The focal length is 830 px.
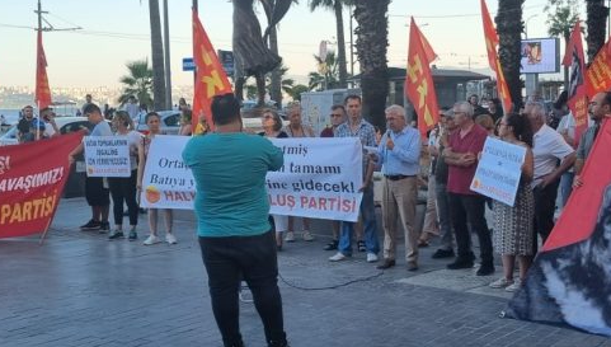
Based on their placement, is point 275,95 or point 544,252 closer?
point 544,252

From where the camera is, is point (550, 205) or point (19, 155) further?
point (19, 155)

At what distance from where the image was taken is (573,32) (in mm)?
11254

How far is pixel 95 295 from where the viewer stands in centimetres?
786

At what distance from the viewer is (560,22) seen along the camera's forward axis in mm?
51367

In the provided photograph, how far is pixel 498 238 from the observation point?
7.45 m

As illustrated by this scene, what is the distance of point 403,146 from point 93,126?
5718 mm

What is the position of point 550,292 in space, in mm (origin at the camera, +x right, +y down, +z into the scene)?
(1711, 835, 5717)

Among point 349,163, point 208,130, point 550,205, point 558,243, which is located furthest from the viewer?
point 208,130

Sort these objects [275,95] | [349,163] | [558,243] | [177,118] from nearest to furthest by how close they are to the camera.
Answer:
[558,243] < [349,163] < [177,118] < [275,95]

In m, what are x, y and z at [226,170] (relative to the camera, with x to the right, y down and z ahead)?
(-0.50, -0.02, 5.35)

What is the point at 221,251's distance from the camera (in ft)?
17.8

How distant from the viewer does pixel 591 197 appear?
5.60 metres

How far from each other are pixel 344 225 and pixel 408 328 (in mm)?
3196

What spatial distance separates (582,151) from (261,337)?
137 inches

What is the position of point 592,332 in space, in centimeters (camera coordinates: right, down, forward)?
(190, 105, 541)

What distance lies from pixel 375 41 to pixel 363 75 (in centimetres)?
102

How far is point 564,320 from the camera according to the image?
559cm

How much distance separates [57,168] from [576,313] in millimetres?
8168

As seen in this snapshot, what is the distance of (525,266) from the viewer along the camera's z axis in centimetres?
737

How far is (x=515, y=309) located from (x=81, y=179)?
42.0ft

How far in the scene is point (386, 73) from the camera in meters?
23.0

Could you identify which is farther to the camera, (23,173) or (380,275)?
(23,173)
